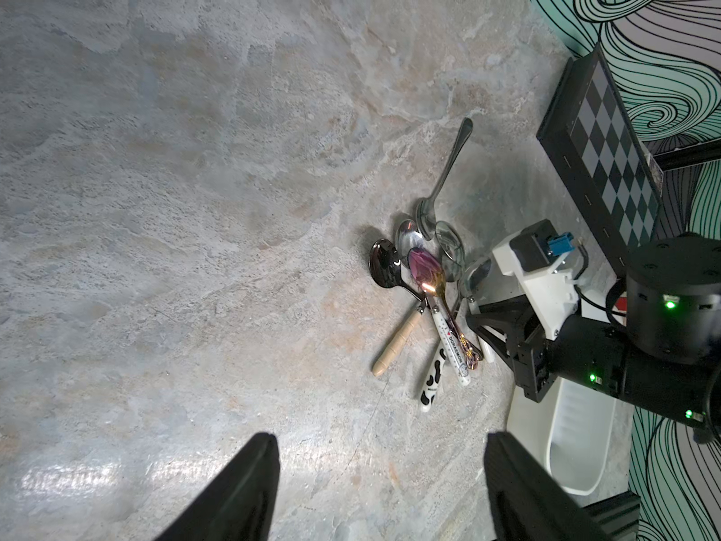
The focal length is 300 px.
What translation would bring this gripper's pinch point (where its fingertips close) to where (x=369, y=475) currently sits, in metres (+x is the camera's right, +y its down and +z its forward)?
(0.003, 0.132, 0.193)

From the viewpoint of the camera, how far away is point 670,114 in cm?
56.6

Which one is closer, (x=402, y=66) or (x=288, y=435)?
(x=288, y=435)

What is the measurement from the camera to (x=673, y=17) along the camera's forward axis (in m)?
0.419

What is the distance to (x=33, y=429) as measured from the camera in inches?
7.28

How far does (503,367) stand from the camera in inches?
15.08

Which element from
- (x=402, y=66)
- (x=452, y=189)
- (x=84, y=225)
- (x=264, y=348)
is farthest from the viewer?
(x=452, y=189)

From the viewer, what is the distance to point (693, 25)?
16.61 inches

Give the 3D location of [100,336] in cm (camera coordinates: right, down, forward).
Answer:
(-15.9, 3.8, 19.9)

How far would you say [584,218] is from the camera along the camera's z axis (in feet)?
1.616

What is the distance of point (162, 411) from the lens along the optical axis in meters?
0.213

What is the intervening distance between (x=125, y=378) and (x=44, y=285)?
0.067 meters

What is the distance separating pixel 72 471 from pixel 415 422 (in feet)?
0.865

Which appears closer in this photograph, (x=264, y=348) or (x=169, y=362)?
(x=169, y=362)

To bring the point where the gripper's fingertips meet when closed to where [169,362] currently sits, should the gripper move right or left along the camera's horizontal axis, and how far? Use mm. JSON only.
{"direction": "left", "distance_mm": 136}

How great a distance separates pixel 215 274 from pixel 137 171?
0.253 ft

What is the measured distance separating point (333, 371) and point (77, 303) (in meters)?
0.177

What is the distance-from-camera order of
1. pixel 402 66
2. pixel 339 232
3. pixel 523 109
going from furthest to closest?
pixel 523 109 → pixel 402 66 → pixel 339 232

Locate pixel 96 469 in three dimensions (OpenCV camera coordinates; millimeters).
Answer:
(-161, 115, 197)

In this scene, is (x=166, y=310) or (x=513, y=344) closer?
(x=166, y=310)

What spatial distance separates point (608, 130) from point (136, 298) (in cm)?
63.5

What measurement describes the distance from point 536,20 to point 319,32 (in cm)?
36.4

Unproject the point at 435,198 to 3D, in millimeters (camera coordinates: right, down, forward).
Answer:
(85, -75, 333)

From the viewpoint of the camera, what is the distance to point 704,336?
18.3cm

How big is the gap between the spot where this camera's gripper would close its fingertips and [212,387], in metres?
0.177

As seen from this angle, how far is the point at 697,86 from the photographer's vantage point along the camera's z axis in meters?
0.503

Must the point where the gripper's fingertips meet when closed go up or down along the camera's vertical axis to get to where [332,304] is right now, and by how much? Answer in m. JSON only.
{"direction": "up", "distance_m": 0.023}
